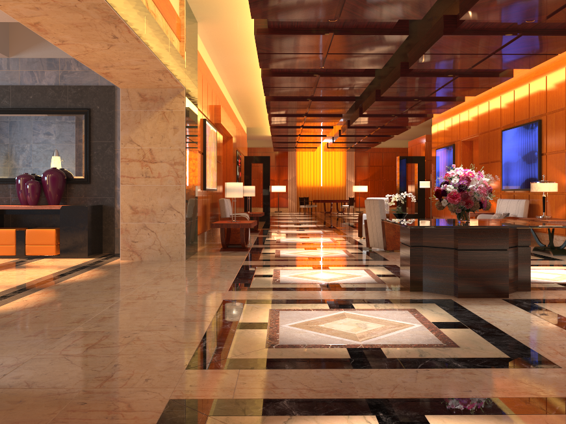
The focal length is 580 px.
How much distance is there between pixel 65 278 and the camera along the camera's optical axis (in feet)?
23.9

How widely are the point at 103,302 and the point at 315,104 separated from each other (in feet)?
31.8

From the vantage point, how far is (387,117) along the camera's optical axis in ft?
54.5

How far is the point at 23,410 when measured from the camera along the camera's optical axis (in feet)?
9.40

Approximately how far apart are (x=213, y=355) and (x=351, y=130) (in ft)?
55.3

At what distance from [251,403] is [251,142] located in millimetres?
30929

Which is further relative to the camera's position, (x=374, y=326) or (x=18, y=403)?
(x=374, y=326)

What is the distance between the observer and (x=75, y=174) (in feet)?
33.4

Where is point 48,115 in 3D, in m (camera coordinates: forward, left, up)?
(10.14, 4.14, 1.70)

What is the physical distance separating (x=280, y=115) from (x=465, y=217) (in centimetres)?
1077

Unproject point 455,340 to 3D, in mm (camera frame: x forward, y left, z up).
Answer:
(4190, -1247, -930)

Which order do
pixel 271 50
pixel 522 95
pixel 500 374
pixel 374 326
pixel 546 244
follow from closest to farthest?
pixel 500 374, pixel 374 326, pixel 271 50, pixel 546 244, pixel 522 95

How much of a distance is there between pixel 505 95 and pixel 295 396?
12.3 metres

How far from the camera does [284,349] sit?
397 centimetres

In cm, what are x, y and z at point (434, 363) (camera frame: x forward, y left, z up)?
(362, -95, -95)

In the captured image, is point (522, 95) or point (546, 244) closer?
point (546, 244)

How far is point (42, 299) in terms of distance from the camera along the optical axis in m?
5.82

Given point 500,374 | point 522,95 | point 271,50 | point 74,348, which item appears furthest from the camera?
point 522,95

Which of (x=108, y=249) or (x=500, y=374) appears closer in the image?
(x=500, y=374)

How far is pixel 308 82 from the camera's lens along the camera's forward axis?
11.4 metres

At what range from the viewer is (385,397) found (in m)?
3.04

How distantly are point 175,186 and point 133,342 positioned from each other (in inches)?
206

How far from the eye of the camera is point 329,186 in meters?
33.4
